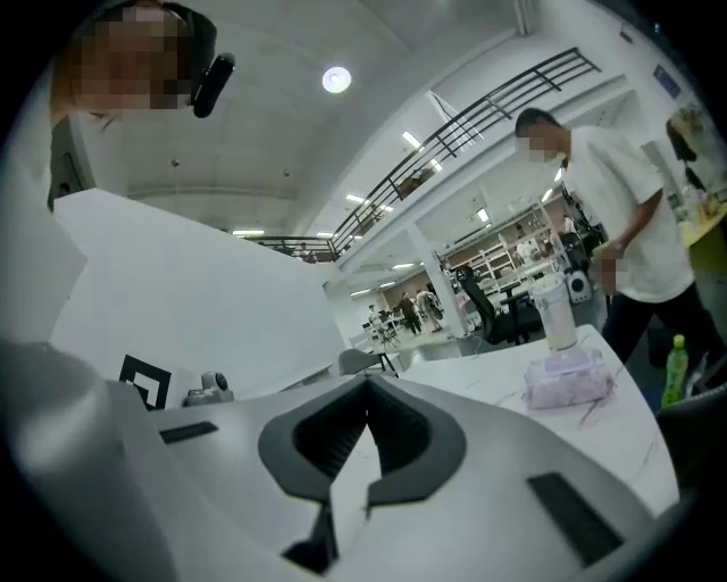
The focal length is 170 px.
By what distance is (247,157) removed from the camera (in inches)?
127.91

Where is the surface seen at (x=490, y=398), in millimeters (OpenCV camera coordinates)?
(288, 253, 315)

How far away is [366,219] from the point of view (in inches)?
162.78

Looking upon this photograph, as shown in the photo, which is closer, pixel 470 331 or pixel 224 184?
pixel 470 331

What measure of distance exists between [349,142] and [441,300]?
4.40 meters

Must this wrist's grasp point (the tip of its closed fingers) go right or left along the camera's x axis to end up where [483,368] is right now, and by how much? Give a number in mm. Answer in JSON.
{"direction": "right", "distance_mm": 369}

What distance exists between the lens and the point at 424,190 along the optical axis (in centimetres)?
269.1

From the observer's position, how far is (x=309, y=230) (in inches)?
256.63

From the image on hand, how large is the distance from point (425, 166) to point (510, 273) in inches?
106.73

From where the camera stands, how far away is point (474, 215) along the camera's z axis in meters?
3.56

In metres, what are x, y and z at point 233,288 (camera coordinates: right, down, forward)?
(-1.381, -0.029, 1.503)

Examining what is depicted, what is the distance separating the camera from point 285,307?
1.86 metres

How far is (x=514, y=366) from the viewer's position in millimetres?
372

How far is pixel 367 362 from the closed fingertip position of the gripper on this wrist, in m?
1.79

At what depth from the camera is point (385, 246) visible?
151.39 inches

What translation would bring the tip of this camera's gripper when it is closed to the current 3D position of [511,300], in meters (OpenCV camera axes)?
(1.127, 0.023, 1.003)

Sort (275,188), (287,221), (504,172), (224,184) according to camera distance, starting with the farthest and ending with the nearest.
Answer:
(287,221) > (275,188) > (224,184) > (504,172)

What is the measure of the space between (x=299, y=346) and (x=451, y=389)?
169.8cm

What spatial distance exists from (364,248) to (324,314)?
221.4cm

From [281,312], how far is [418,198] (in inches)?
112.61

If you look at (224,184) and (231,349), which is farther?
(224,184)

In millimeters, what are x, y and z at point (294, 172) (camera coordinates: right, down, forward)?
(-2192, -3563, 4327)

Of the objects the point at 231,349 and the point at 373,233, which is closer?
the point at 231,349

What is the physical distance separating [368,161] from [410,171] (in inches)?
81.52

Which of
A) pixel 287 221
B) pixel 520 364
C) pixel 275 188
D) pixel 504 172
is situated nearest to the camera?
pixel 520 364

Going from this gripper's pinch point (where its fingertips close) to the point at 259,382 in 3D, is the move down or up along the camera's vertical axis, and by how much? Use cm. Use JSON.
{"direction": "down", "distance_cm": 78.3}

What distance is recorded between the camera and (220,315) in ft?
4.27
